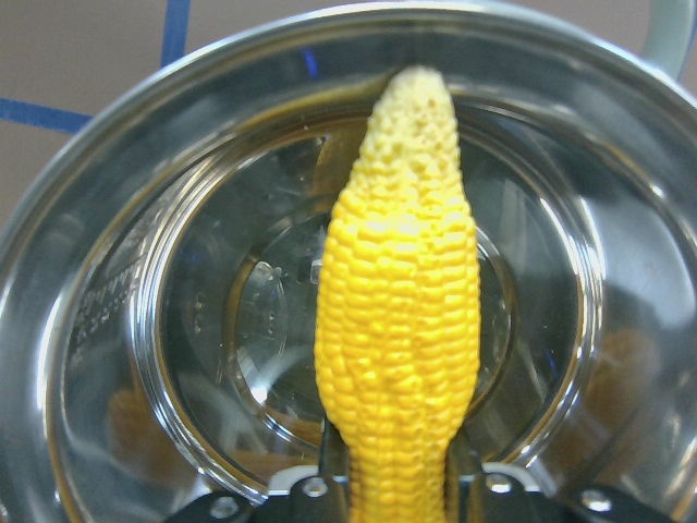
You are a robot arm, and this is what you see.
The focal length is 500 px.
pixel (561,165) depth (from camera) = 18.0 cm.
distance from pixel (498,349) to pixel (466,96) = 14.4 cm.
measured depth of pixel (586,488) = 10.9 cm.
